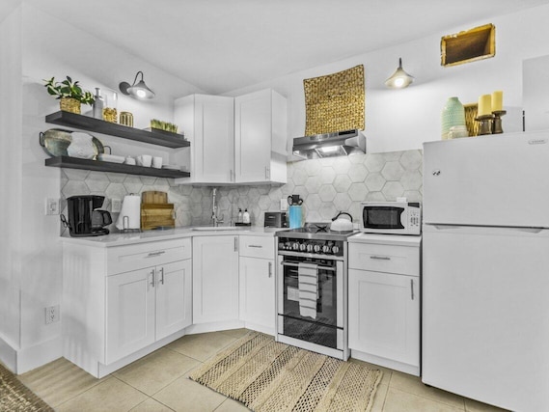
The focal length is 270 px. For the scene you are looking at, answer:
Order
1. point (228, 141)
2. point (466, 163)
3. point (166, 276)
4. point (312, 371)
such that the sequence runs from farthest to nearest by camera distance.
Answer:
point (228, 141) > point (166, 276) > point (312, 371) > point (466, 163)

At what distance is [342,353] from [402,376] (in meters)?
0.43

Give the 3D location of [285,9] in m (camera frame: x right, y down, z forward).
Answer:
(0.09, -1.51, 2.10)

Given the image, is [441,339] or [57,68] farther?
[57,68]

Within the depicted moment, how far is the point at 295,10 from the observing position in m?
2.10

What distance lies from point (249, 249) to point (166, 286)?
29.6 inches

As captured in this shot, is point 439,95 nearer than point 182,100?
Yes

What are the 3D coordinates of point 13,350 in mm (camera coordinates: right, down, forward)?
(-1863, 1034, 2040)

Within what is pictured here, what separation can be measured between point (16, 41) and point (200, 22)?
1.34 metres

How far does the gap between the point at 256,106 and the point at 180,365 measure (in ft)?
8.08

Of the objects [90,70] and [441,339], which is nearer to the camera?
[441,339]

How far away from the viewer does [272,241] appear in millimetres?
2432

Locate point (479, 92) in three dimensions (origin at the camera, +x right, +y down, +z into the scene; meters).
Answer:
(1.67, -0.93, 2.16)

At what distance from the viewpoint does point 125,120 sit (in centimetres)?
253

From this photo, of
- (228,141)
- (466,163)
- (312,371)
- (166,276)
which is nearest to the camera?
(466,163)

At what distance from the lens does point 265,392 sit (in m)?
1.74

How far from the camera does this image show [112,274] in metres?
1.92

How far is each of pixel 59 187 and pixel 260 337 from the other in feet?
6.77

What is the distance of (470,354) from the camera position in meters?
1.55

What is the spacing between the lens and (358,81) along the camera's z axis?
269 cm

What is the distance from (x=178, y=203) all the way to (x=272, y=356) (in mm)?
1922

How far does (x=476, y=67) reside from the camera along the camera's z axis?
7.16 ft

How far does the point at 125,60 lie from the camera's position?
8.92 ft
